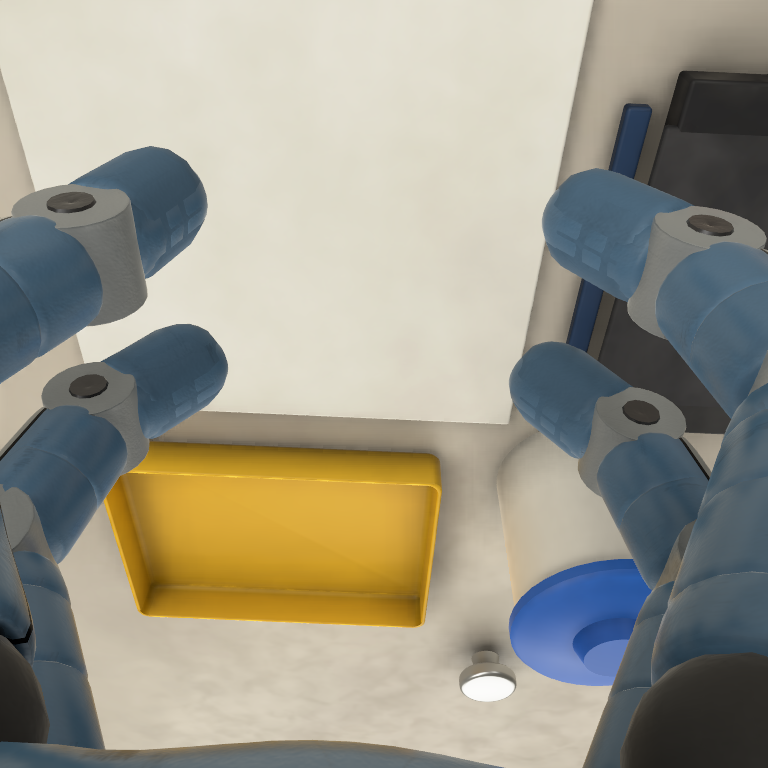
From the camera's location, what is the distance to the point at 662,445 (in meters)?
0.117

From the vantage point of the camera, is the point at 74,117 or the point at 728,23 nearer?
the point at 728,23

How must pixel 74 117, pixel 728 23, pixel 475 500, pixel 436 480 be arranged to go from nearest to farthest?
pixel 728 23 < pixel 74 117 < pixel 436 480 < pixel 475 500

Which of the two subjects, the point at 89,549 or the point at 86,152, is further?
the point at 89,549

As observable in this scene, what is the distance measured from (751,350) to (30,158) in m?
0.346

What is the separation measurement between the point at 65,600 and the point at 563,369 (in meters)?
0.095

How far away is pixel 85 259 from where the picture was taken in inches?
3.71

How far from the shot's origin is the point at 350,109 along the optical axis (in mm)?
314

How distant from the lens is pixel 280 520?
1.620 ft

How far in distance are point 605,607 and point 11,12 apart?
15.44 inches

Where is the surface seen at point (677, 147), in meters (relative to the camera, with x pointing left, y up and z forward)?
(-0.133, 0.107, 0.309)

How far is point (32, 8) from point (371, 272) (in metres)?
0.190

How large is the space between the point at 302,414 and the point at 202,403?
28.8cm

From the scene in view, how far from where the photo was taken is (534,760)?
72.4 centimetres

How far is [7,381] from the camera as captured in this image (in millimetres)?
424

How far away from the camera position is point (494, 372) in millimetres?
404

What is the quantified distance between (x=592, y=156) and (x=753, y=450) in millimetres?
296

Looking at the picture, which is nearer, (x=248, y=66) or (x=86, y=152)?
(x=248, y=66)

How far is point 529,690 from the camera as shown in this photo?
63.7cm

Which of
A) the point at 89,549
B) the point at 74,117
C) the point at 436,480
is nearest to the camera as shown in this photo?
the point at 74,117

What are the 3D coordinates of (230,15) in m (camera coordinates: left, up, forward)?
(0.066, 0.157, 0.291)

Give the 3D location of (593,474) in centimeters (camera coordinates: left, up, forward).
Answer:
(-4.0, -1.7, 12.9)

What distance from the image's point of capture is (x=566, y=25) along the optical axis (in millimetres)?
291
